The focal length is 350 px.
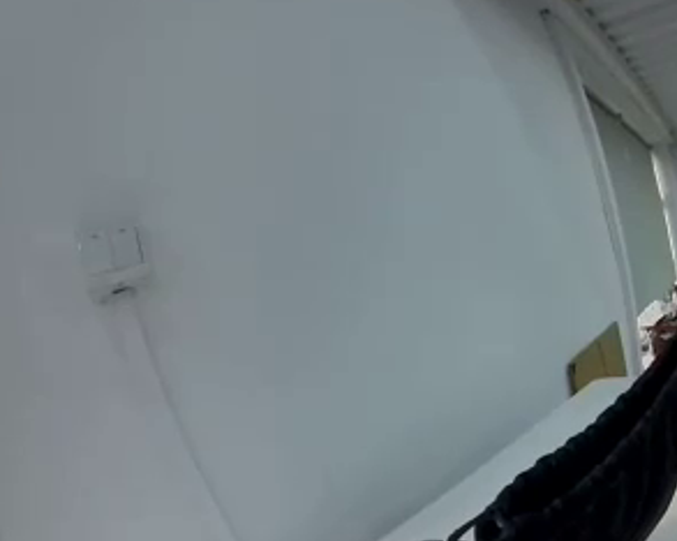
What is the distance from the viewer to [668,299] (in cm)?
277.9

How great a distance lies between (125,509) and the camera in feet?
1.245

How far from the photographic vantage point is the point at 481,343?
2.512ft

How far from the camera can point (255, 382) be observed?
1.677 ft

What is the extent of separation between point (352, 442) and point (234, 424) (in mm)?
201

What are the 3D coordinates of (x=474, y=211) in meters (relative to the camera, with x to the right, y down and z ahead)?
(0.336, -0.162, 0.860)

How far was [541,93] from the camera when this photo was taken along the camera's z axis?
1289 mm

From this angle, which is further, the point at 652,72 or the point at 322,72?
the point at 652,72

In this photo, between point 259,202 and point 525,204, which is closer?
point 259,202

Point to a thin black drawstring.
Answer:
(463, 530)

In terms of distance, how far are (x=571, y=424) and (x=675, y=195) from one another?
502.8 cm

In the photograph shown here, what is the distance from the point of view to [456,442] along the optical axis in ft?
2.141

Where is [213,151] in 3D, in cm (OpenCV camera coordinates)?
(-19.7, -18.9, 57.2)

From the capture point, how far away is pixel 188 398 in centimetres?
46.4

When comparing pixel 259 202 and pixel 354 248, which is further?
pixel 354 248

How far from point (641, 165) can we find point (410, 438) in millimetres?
4271

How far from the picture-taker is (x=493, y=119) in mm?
1010

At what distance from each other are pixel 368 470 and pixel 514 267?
2.239ft
